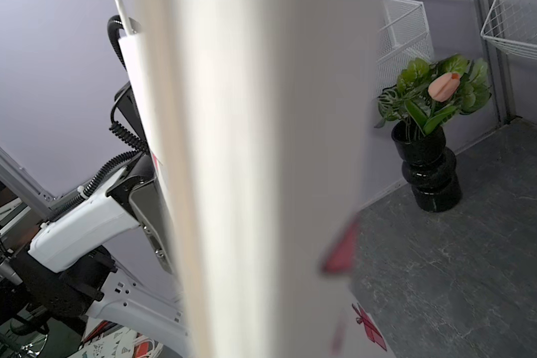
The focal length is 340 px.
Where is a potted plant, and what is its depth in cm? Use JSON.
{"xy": [442, 88], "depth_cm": 51.7}
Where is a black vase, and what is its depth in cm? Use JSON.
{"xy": [429, 164], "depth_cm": 65.2}
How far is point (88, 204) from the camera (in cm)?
36.5
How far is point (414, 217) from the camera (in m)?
0.728
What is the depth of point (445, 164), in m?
0.656
